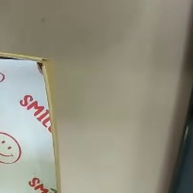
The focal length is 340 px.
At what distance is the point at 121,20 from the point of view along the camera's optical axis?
0.322m

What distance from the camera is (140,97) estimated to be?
35.0 centimetres

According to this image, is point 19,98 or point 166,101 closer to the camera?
point 19,98

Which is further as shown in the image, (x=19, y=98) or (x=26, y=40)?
(x=26, y=40)

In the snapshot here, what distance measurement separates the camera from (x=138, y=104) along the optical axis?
0.353 metres

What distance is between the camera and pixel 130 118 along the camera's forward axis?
35.9 centimetres

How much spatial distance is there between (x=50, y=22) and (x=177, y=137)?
0.181 metres

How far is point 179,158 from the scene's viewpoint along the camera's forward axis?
0.346m

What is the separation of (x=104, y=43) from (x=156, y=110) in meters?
0.088

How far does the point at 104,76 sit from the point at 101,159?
97 millimetres

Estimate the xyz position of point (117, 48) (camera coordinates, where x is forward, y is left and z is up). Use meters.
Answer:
(0.333, -0.021, 0.047)

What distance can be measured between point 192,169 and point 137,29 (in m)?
0.167

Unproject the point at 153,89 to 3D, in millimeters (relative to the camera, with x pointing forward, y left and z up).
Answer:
(347, -59, 7)

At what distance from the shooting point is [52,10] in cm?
32.1

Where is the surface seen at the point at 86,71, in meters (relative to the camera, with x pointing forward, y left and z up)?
(0.342, 0.010, 0.026)

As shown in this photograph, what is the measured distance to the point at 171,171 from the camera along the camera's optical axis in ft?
1.249

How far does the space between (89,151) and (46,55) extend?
0.382 feet

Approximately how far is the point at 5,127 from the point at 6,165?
0.019m

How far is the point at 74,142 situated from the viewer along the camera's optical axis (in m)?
0.371

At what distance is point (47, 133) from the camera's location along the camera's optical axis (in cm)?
13.2
